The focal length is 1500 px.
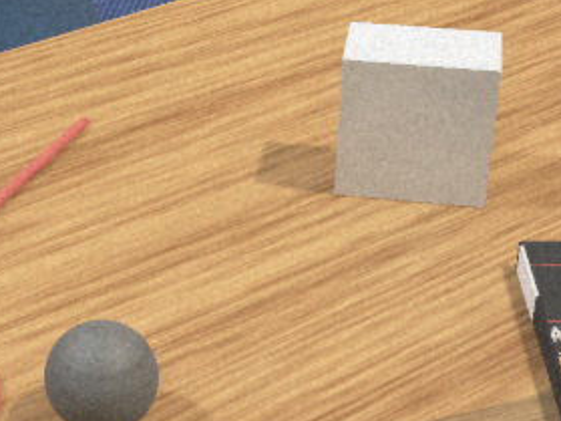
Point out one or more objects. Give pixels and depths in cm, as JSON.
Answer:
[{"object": "box", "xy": [417, 113], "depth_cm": 68.3}]

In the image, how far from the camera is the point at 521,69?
0.832m

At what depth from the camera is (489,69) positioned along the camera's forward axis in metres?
0.668

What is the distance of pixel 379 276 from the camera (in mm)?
653

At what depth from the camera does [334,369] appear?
23.45 inches
